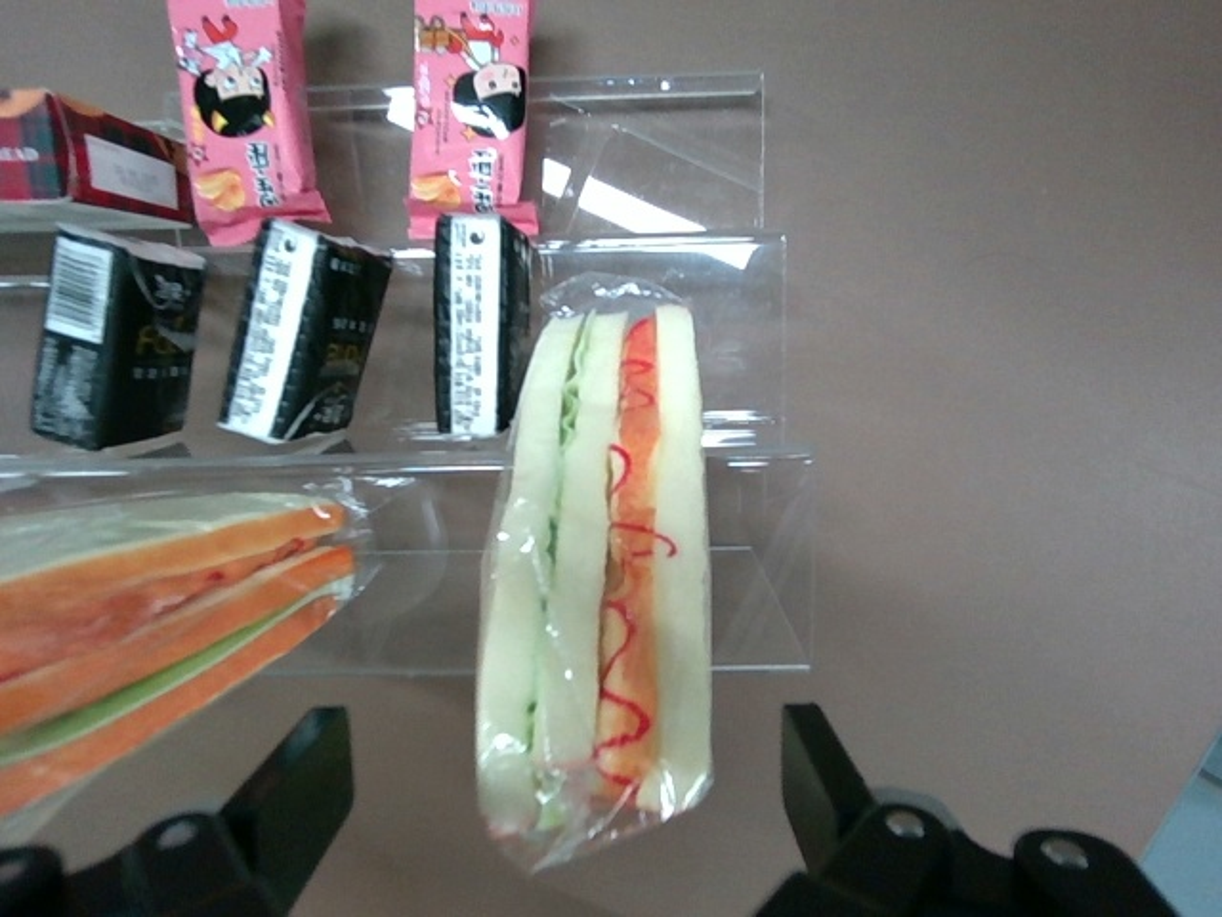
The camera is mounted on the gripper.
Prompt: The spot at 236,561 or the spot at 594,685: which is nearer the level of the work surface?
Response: the spot at 236,561

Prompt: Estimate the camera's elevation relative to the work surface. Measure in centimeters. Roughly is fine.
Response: around 39 centimeters

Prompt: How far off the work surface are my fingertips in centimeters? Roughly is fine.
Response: around 24 centimeters

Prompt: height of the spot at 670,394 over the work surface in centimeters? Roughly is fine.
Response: around 18 centimeters

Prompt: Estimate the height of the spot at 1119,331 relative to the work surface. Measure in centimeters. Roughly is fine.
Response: around 0 centimeters

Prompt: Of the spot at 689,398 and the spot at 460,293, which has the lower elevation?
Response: the spot at 460,293

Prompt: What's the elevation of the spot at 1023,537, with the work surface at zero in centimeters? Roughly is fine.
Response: around 0 centimeters

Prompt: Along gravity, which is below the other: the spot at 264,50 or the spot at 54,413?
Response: the spot at 264,50

